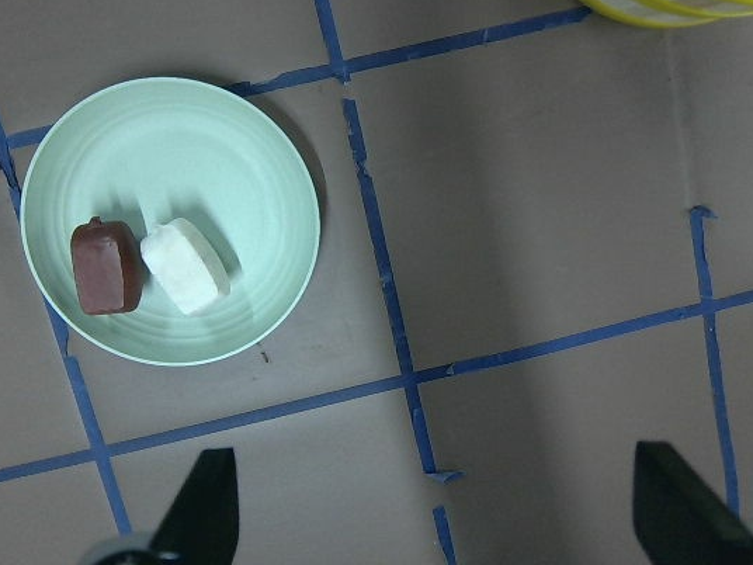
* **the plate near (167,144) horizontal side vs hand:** Left
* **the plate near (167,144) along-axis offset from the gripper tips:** 30.4 cm
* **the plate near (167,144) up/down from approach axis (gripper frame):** 8.4 cm up
